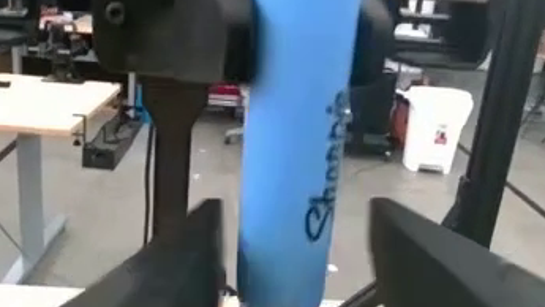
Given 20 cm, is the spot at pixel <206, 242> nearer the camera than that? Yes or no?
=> Yes
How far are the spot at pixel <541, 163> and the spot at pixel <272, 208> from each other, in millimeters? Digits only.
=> 4978
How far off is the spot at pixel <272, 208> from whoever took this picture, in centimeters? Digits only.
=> 8.6
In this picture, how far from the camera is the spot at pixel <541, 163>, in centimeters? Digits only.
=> 449.1
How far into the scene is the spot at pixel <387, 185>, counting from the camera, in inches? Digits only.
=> 142.1
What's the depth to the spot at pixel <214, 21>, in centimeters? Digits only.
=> 9.5
